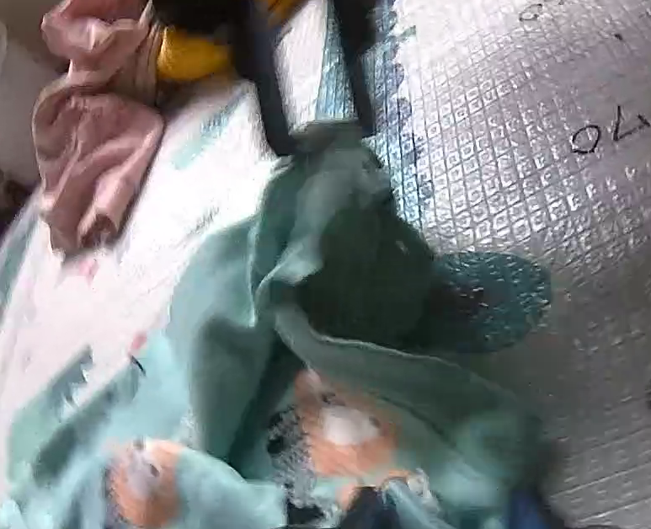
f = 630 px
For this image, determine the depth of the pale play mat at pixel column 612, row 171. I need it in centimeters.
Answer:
approx. 17.8 centimeters
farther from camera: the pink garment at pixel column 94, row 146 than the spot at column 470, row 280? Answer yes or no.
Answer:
yes
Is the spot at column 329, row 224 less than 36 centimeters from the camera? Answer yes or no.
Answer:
yes
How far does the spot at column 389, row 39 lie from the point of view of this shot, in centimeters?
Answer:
approx. 34.5 centimeters
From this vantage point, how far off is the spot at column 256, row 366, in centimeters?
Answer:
approx. 20.6 centimeters
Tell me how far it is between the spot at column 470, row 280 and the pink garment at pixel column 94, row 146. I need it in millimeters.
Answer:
approx. 525 millimeters
